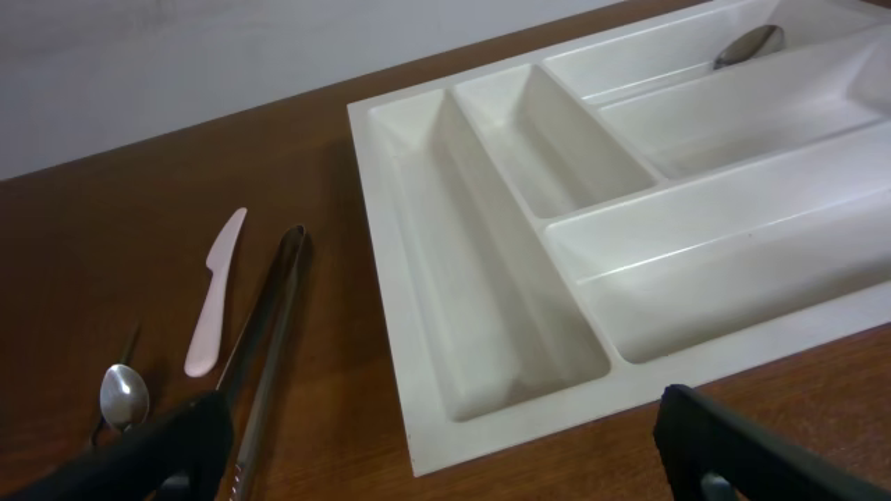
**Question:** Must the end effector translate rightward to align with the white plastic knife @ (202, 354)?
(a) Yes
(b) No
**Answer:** b

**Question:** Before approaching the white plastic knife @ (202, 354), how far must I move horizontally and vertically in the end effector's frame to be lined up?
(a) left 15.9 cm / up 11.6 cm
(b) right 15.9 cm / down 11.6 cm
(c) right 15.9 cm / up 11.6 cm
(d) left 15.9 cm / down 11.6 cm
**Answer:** d

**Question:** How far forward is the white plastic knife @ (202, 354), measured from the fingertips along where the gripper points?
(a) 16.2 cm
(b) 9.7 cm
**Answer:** a

